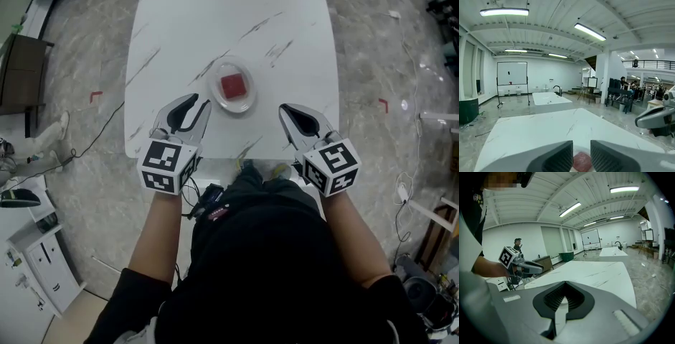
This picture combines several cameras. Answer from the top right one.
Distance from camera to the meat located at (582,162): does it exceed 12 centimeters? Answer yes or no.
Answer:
Yes
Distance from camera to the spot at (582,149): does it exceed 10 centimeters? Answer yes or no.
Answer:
Yes
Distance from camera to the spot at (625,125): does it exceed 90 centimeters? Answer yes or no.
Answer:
Yes
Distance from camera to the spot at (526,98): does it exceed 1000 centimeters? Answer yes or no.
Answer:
No
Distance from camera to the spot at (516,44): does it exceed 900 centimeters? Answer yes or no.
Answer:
No
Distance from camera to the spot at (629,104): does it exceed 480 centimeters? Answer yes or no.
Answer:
No
